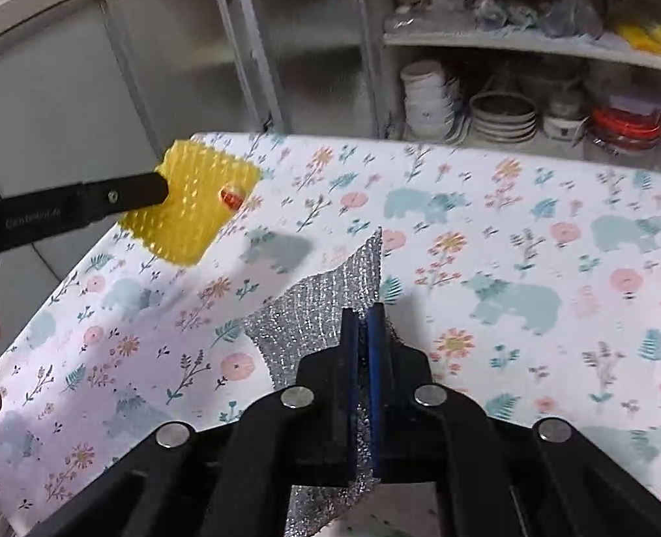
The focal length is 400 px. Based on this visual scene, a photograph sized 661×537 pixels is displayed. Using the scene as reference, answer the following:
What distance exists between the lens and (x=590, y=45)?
63.9 cm

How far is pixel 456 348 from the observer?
0.742 feet

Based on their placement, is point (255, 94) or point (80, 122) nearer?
point (80, 122)

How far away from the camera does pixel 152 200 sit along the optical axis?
205mm

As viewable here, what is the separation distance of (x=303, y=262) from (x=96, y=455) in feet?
0.681

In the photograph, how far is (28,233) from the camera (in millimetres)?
121

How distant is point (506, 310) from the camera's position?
0.234 m

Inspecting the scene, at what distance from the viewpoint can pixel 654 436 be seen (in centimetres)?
14.8

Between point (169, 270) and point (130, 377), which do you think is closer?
point (130, 377)

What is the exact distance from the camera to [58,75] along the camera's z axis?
0.556 meters

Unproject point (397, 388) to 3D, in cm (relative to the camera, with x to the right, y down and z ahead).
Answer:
(1.5, 2.8, 8.9)

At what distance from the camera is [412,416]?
80 mm

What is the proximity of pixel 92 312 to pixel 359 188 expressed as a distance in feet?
0.854

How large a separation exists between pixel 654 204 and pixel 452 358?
0.695 feet

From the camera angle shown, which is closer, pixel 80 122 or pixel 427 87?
pixel 80 122

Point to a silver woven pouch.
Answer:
[318,305]

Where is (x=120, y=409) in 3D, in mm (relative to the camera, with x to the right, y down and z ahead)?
(-142, 100, 235)

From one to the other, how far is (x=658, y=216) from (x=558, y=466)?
0.934 ft
